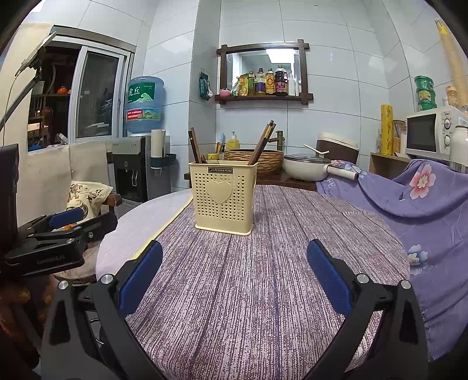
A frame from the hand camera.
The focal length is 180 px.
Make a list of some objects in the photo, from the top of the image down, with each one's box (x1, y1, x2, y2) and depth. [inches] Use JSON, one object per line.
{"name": "wooden framed mirror", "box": [215, 39, 313, 105], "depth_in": 50.2}
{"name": "blue water bottle", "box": [125, 76, 164, 133], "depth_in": 37.6}
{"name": "yellow soap bottle", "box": [226, 131, 240, 150], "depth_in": 54.3}
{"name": "black water dispenser", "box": [112, 135, 176, 203], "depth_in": 40.1}
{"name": "brown wicker basket", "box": [224, 149, 284, 175], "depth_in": 39.8}
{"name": "yellow cylindrical container", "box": [207, 153, 219, 160], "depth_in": 52.9}
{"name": "white cooking pot", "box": [283, 154, 358, 182], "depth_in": 34.5}
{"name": "beige plastic basket", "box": [189, 160, 257, 235], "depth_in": 14.7}

